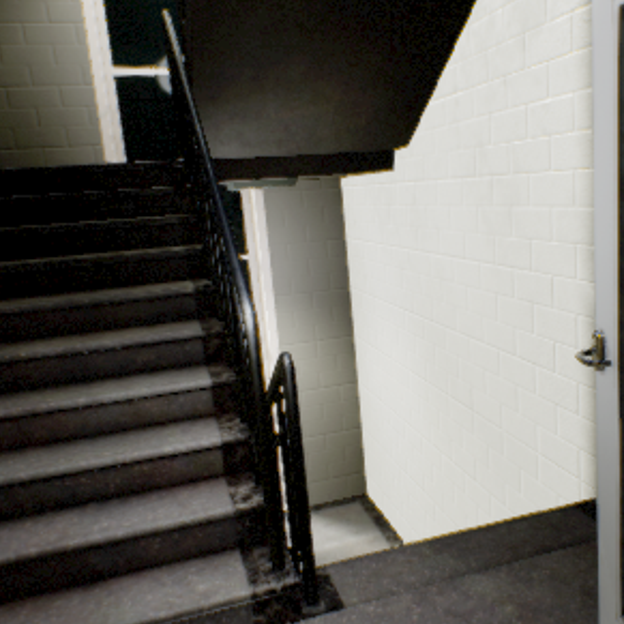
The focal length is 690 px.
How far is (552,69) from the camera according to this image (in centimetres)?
306

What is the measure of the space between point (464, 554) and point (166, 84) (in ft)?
17.2

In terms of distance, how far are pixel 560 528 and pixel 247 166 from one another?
3.33 meters

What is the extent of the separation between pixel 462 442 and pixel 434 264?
1.25 metres

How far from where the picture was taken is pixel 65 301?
3547 millimetres

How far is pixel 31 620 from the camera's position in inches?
93.7

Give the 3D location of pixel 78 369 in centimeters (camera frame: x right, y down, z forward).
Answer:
(-105, 27, 334)

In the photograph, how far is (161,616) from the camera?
231cm

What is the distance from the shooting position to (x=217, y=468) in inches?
115

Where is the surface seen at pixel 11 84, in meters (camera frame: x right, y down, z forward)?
(-2.43, -1.88, 6.13)

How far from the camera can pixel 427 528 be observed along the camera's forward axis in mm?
5568

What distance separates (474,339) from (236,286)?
2222 millimetres

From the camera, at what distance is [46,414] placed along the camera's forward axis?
3045 millimetres

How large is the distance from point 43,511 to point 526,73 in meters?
2.88

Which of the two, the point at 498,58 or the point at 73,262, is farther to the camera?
the point at 73,262

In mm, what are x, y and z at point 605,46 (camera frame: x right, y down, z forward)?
(777, -696, 1722)

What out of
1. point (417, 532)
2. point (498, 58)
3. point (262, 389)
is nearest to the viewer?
point (262, 389)

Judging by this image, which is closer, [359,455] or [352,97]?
[352,97]

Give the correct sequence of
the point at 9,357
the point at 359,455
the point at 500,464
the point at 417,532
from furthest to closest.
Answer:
1. the point at 359,455
2. the point at 417,532
3. the point at 500,464
4. the point at 9,357

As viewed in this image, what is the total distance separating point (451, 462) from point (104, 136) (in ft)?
13.4

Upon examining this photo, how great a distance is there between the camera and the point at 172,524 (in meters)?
2.58

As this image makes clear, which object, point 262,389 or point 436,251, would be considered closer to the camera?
point 262,389

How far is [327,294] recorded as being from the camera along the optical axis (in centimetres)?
696
